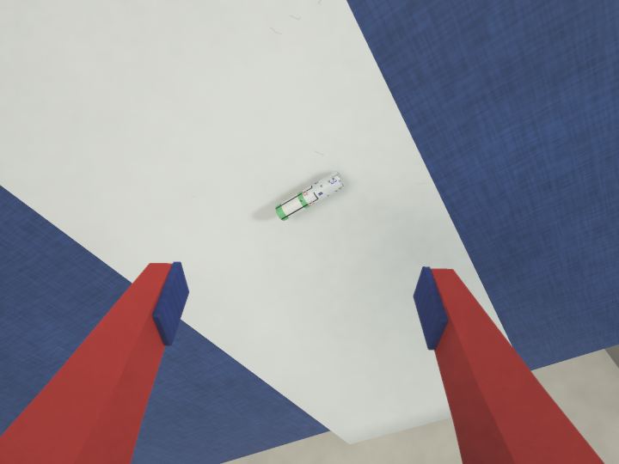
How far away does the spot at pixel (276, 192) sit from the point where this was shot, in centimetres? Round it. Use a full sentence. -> Relative to the camera, the spot at pixel (276, 192) sits at a depth of 22 cm.
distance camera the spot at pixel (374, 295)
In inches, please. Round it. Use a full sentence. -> The depth of the spot at pixel (374, 295) is 11 in.
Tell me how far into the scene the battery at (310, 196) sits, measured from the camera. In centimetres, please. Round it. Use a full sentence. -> The battery at (310, 196) is at a depth of 21 cm.
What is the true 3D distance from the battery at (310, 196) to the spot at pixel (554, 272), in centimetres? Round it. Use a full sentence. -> The 3D distance between the battery at (310, 196) and the spot at pixel (554, 272) comes to 19 cm.
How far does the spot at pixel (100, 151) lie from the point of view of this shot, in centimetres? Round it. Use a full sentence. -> The spot at pixel (100, 151) lies at roughly 20 cm from the camera.
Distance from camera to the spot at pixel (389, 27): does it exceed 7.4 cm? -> Yes
